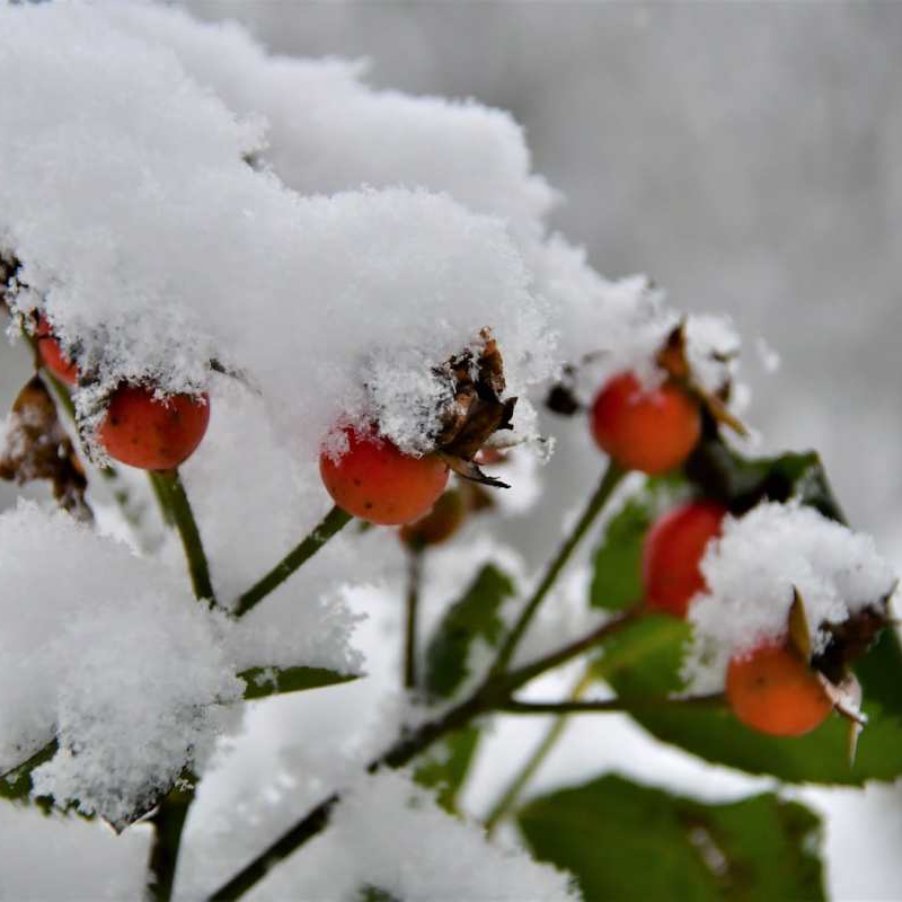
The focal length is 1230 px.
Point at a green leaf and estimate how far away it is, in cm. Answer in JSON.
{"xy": [776, 754], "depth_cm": 16.4}
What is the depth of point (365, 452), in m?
0.105
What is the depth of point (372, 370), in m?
0.104
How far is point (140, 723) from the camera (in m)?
0.102
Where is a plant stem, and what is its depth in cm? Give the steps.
Position in the image: (616, 704)
Endpoints: (500, 709), (724, 700)
Size in pixels = √((724 − 500)² + (709 − 700)²) = 224 px
Real size ≈ 2.7 cm
Distance from the camera = focal length × real size / size in pixels = 1230 × 2.7 / 224 = 14.8 cm
